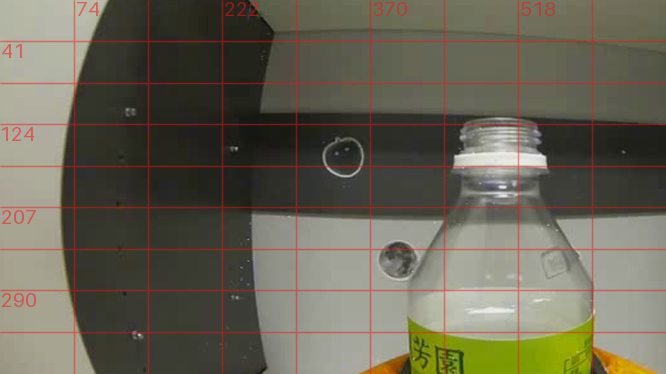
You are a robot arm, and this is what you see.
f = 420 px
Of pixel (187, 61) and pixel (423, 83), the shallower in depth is pixel (187, 61).
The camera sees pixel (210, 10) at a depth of 301 mm.
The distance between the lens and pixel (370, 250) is 383 mm.
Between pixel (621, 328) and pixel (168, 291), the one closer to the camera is pixel (168, 291).
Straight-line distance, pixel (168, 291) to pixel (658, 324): 469 mm.
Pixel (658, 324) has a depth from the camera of 312 mm.
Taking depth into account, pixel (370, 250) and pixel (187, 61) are 247 mm apart.
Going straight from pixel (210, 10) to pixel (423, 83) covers 219 mm.
